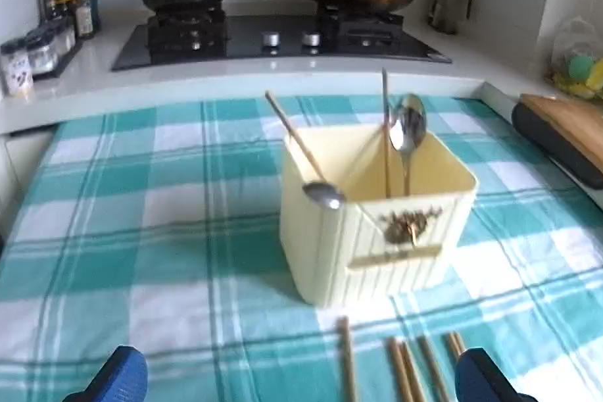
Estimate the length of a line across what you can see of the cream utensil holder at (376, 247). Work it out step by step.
Physical size: about 17.9 cm
Edge pixels: (379, 125), (379, 297)
Size in the image = 297 - 125 = 172 px
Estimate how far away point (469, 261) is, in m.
0.448
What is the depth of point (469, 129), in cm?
70.8
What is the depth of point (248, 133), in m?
0.633
